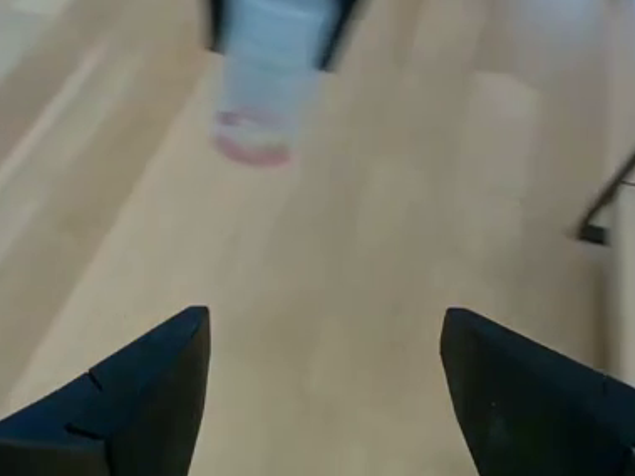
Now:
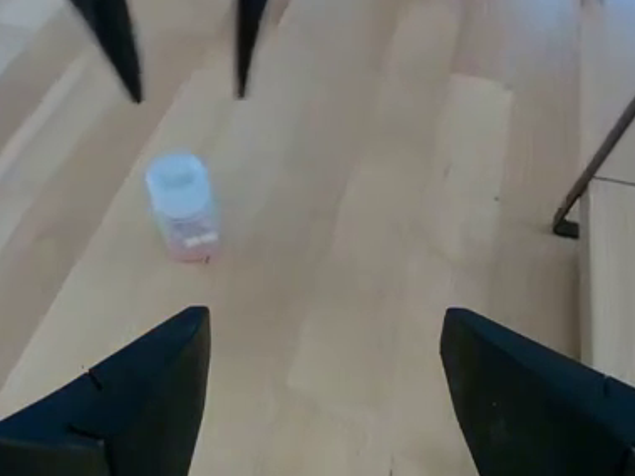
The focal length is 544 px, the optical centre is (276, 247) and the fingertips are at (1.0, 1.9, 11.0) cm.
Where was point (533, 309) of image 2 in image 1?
[557, 317]
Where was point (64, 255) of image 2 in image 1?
[82, 249]
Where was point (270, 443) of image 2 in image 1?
[281, 445]
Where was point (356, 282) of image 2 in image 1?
[372, 286]
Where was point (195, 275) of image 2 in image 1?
[209, 275]
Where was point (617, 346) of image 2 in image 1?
out of view
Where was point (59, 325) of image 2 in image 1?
[75, 321]
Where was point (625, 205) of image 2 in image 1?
out of view
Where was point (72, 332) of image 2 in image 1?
[89, 328]
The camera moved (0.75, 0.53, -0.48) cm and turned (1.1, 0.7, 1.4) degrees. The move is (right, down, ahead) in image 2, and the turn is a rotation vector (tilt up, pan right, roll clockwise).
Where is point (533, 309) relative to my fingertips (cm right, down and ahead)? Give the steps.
In image 1: (557, 317)
Lens distortion: small
Without the rotation = (557, 317) rotated by (-1.1, -0.7, -1.4) degrees = (551, 320)
Parallax in x = 551 - 533 = 18 px
Pixels from centre = 551 - 276 = 275 px
Depth = (focal length * move right - pixels from centre * move ahead) / parallax = (544 * 0.75 - 275 * (-0.48)) / 18 = (408 - (-132)) / 18 = 540 / 18 = 30.0 cm
Right of the camera: about 14.3 cm
Down from the camera: about 3.5 cm
From the fingertips = (right, down, depth) - fingertips = (14.3, 3.5, 30.0) - (1.0, 1.9, 11.0) = (13.3, 1.6, 19.0) cm
Between the fingers? no
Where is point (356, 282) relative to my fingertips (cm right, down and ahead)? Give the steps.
In image 1: (372, 286)
Lens distortion: small, but the parallax is too slight for a reliable depth
Depth: about 31.4 cm
Right of the camera = (x - centre x) * depth / focal length = (356 - 276) * 31.4 / 544 = 4.6 cm
Down from the camera = (y - centre y) * depth / focal length = (282 - 247) * 31.4 / 544 = 2.0 cm
From the fingertips = (right, down, depth) - fingertips = (4.6, 2.0, 31.4) - (1.0, 1.9, 11.0) = (3.6, 0.1, 20.4) cm
Between the fingers? no
